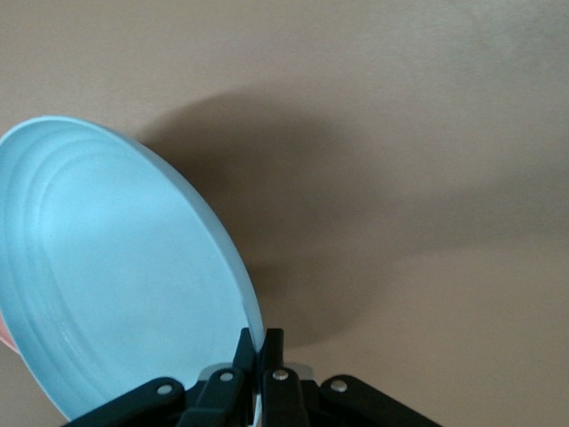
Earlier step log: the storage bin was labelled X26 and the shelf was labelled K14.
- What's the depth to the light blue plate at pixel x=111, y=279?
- 8 inches.
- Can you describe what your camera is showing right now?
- A black gripper is holding a light blue, round, rimmed dish by its edge above a plain beige-brown surface, with a soft shadow beside it.
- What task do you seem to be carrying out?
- I seem to be picking up or moving a round dish.
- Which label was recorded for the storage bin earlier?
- The storage bin was labelled X26.
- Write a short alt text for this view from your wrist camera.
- Light blue round dish held by its rim in a black gripper.
